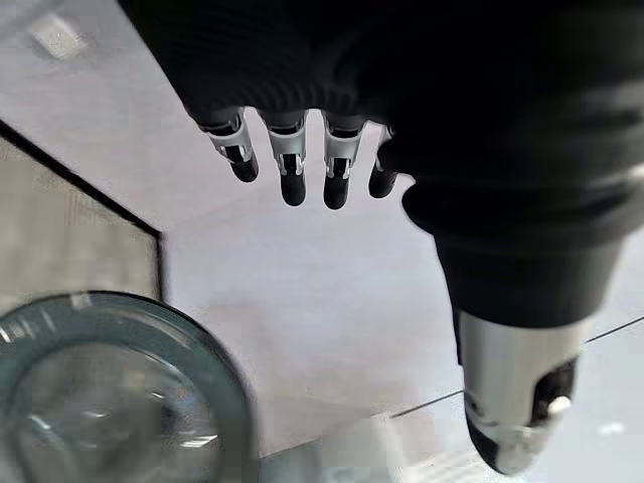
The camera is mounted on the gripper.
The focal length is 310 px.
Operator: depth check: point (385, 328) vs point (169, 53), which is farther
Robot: point (385, 328)
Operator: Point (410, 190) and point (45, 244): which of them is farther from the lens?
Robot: point (45, 244)
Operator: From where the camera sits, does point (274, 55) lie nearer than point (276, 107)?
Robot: yes
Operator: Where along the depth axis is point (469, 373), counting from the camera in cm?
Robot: 9.0 cm
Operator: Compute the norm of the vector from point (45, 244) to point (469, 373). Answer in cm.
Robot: 112.9 cm
